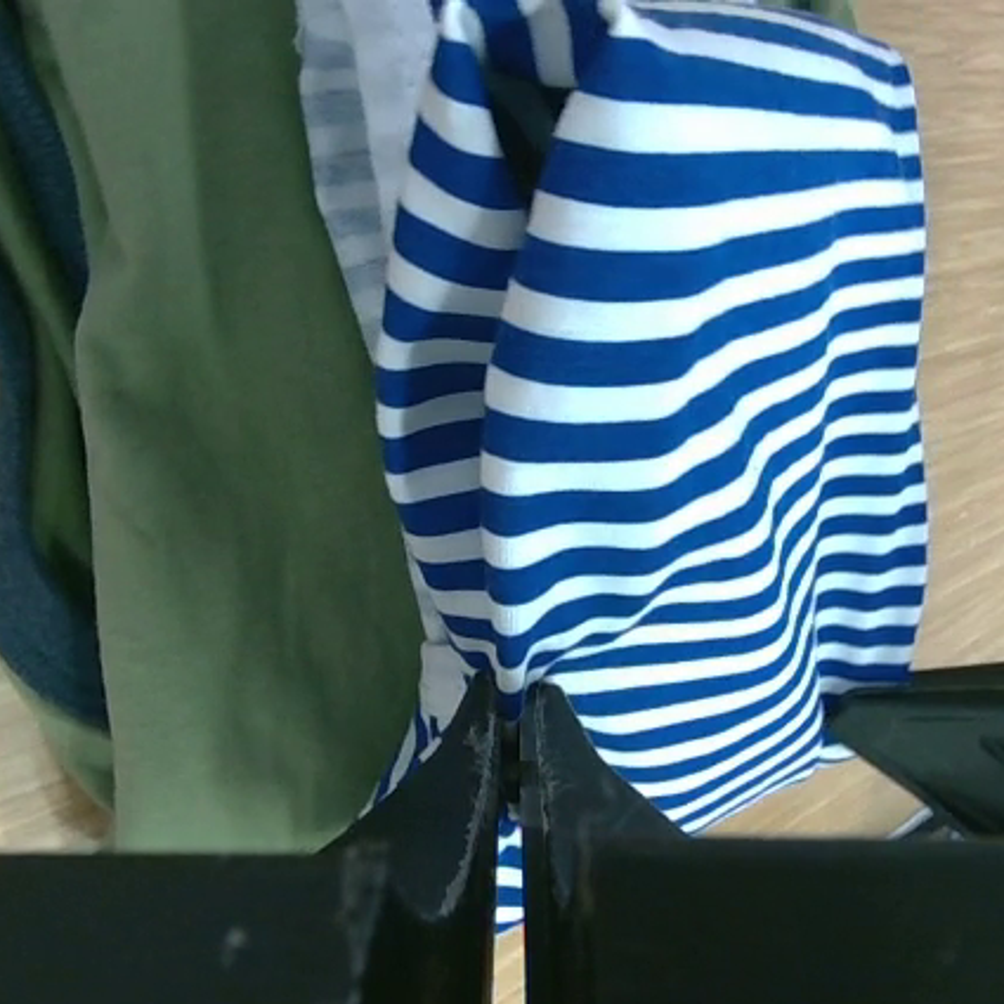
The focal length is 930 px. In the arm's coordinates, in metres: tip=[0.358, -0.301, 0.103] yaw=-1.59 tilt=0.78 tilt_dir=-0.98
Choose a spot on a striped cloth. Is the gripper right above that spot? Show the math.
Striped cloth: at (648, 414)
Spot straight below the gripper: (441, 632)
Gap right in the picture ≈ 0.023 m
Gap up in the picture ≈ 0.041 m
Picture right, in the arm's axes = (cos(yaw), sin(yaw)) = (cos(-1.59), sin(-1.59)) = (-0.019, -1.000)
Picture up, in the arm's axes = (-sin(yaw), cos(yaw)) = (1.000, -0.019)
Move = gap right * picture right + gap up * picture up = 0.023 * (-0.019, -1.000) + 0.041 * (1.000, -0.019) = (0.041, -0.024) m
Goal = tip + move = (0.358, -0.301) + (0.041, -0.024) = (0.399, -0.325) m
Length of the move = sqrt(0.041^2 + (-0.024)^2) = 0.048 m
Lined up (within 0.02 m)? 0.048 >= 0.02, so no
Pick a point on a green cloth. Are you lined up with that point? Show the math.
Green cloth: at (261, 627)
Spot straight below the gripper: (441, 632)
Gap right in the picture ≈ -0.014 m
Gap up in the picture ≈ -0.016 m
Picture right, in the arm's axes = (cos(yaw), sin(yaw)) = (cos(-1.59), sin(-1.59)) = (-0.019, -1.000)
Picture up, in the arm's axes = (-sin(yaw), cos(yaw)) = (1.000, -0.019)
Move = gap right * picture right + gap up * picture up = -0.014 * (-0.019, -1.000) + (-0.016) * (1.000, -0.019) = (-0.016, 0.014) m
Goal = tip + move = (0.358, -0.301) + (-0.016, 0.014) = (0.342, -0.287) m
Length of the move = sqrt((-0.016)^2 + 0.014^2) = 0.021 m
Lined up (within 0.02 m)? 0.021 >= 0.02, so no
